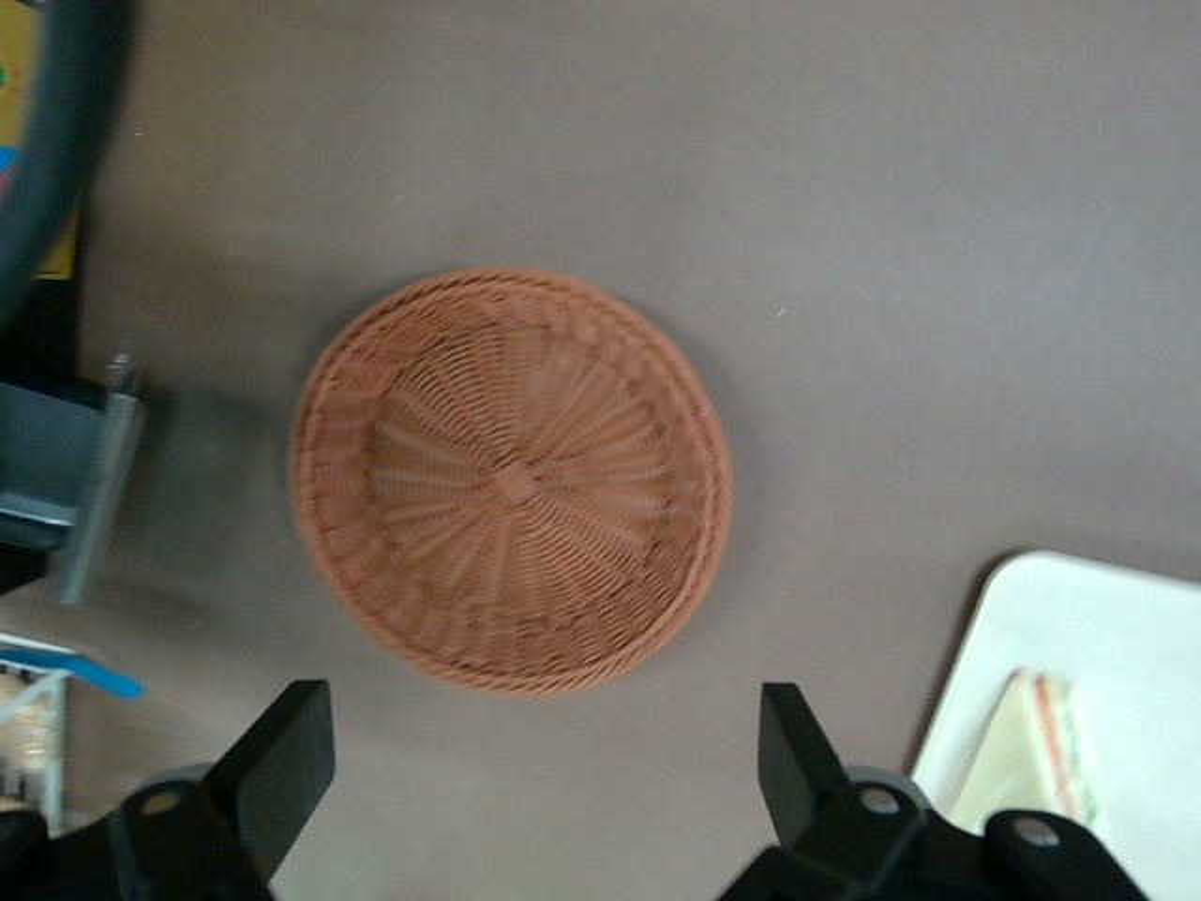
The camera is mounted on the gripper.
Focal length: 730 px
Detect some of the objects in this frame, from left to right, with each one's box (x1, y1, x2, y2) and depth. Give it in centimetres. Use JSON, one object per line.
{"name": "round wicker basket", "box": [291, 268, 732, 695], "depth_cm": 51.1}
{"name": "white tray", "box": [912, 552, 1201, 901], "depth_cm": 51.9}

